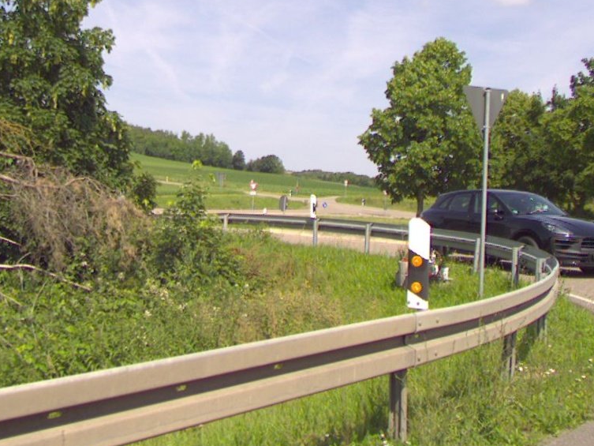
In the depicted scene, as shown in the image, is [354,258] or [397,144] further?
[397,144]

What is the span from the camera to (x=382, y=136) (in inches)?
2225

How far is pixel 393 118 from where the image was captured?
56981mm

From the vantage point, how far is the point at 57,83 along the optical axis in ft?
53.7

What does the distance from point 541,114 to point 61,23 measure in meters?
49.6

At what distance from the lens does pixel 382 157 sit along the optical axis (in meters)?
56.6

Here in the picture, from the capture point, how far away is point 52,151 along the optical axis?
49.5 ft

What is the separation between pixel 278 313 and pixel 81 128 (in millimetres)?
8117

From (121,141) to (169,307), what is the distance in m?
8.16

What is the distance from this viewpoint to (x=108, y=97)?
17.1 meters

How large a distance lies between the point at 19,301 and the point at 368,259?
7595 mm

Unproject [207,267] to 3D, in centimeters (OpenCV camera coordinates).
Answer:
(-138, 64, 1179)

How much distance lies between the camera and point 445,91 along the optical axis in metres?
55.3

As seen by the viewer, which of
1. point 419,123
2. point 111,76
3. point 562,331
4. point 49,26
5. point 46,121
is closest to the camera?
point 562,331

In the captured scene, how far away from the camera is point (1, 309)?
40.4ft

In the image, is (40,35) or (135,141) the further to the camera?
(135,141)

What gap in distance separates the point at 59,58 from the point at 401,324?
9.52 m

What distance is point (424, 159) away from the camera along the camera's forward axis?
55.1m

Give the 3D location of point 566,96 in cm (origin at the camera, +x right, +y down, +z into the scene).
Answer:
(1881, -870, 5906)

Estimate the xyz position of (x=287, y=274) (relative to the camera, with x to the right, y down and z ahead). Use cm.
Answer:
(-25, 106, 1718)

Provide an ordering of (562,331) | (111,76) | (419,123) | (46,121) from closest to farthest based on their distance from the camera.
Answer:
(562,331), (46,121), (111,76), (419,123)

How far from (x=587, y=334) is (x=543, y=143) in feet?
170

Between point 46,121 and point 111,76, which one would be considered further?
point 111,76
